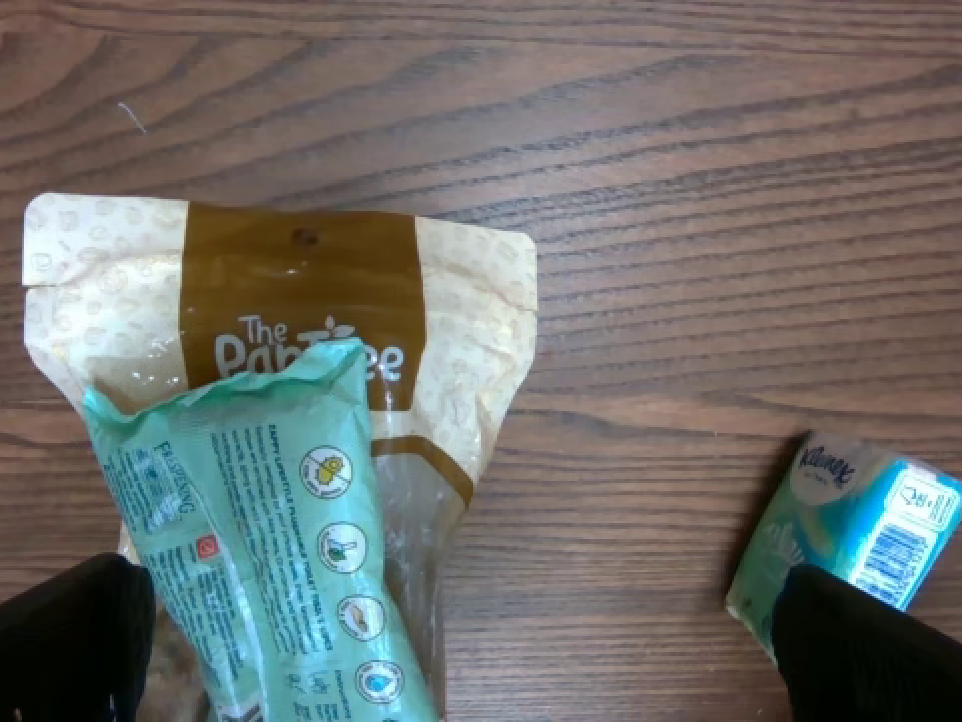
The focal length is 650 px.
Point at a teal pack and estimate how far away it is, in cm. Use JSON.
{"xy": [862, 514], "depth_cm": 19.4}
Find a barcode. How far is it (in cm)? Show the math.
Location: (888, 572)
Edge pixels: (871, 551), (916, 576)
Span in the image = sqrt((916 - 871)**2 + (576 - 551)**2) = 51 px
Actual span ~ 1.5 cm
Depth = focal length * actual span / span in the image = 650 * 1.5 / 51 = 19.1 cm
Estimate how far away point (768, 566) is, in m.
0.225
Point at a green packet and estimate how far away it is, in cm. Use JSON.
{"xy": [239, 470], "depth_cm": 15.8}
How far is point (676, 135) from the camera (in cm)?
22.7
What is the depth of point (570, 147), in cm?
22.5
